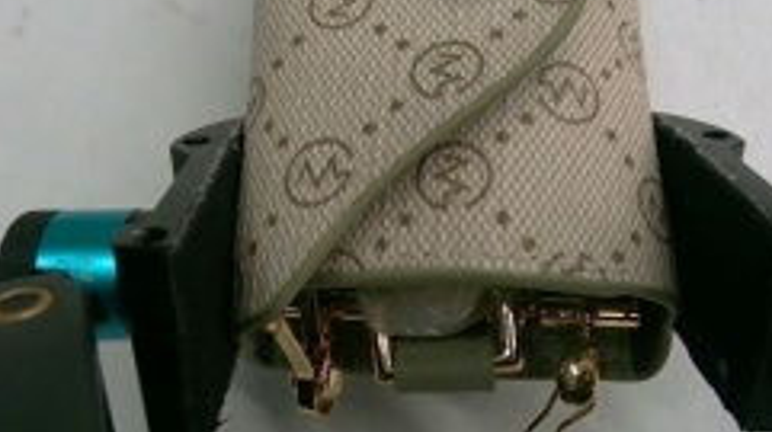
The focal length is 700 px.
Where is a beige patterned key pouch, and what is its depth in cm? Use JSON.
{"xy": [453, 164], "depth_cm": 8.4}
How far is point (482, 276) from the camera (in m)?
0.080
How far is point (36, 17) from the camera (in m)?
0.143
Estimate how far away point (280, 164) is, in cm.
8.8
